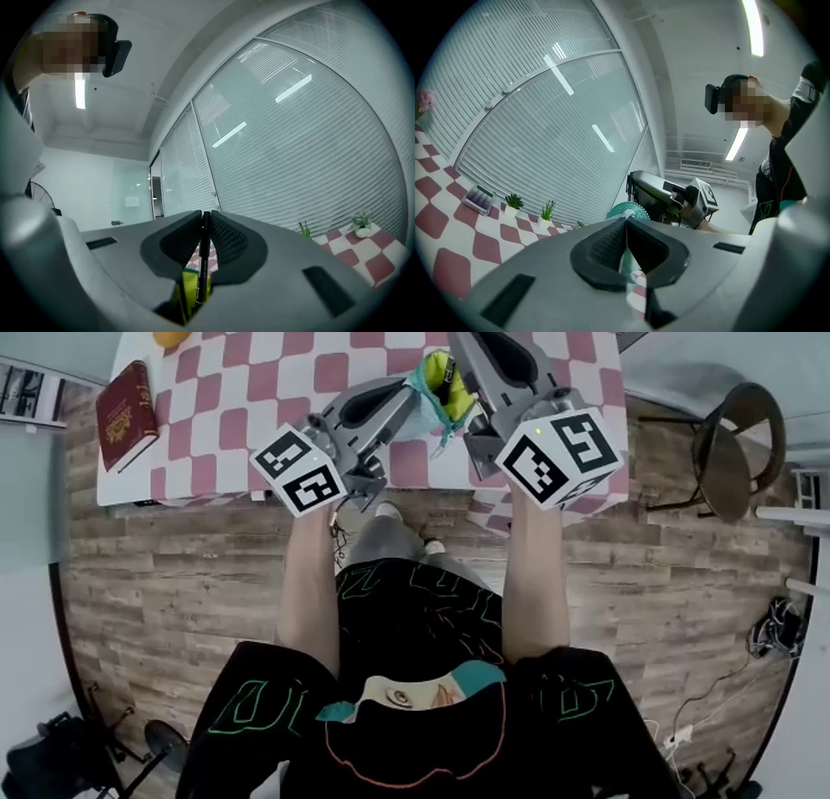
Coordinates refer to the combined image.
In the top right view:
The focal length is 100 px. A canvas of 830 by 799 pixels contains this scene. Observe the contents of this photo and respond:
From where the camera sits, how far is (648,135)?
60.01 inches

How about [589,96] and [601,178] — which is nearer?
[589,96]

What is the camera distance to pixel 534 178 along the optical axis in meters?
0.387

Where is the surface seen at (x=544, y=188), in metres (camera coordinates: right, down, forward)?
(-0.424, 0.115, 0.436)

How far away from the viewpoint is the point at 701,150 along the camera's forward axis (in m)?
2.312

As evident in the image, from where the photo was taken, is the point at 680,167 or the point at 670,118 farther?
the point at 680,167

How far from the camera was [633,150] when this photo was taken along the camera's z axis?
117.6cm

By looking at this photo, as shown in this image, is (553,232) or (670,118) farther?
(670,118)

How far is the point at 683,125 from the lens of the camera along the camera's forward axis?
6.732ft

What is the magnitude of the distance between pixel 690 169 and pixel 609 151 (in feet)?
8.739

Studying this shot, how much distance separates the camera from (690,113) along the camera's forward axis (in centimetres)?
176.5

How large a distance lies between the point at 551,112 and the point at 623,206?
1.927ft

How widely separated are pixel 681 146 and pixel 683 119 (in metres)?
0.862

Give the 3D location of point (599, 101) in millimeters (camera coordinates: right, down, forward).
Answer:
(-183, -498, 657)

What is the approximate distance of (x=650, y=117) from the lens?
145.9 centimetres

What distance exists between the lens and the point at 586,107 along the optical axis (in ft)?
1.902

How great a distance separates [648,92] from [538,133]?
155.8 cm

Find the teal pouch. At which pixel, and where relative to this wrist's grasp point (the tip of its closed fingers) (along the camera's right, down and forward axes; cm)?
[625,211], offset (-0.6, 0.2, 0.6)
